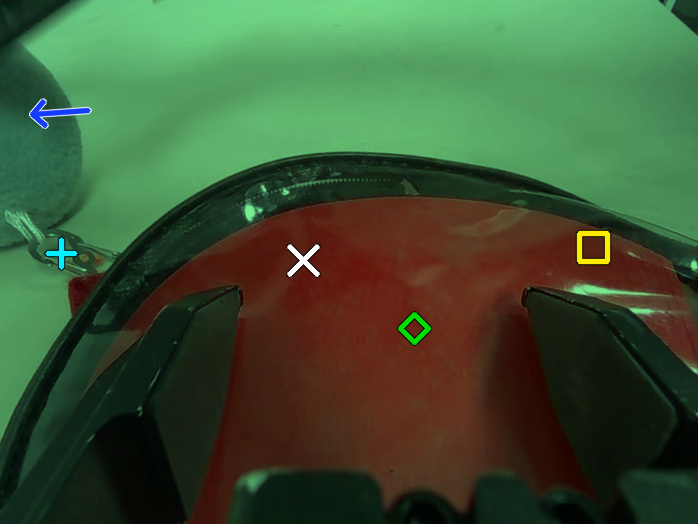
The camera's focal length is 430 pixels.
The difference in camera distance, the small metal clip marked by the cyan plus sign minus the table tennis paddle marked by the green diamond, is thirty-six millimetres.
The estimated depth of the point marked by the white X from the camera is one hundred nineteen millimetres.
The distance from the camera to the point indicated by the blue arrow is one hundred thirty-five millimetres.
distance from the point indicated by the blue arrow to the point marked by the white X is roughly one hundred one millimetres
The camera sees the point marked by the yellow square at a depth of one hundred twenty millimetres.
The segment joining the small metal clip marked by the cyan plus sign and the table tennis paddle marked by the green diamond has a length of one hundred twenty millimetres.
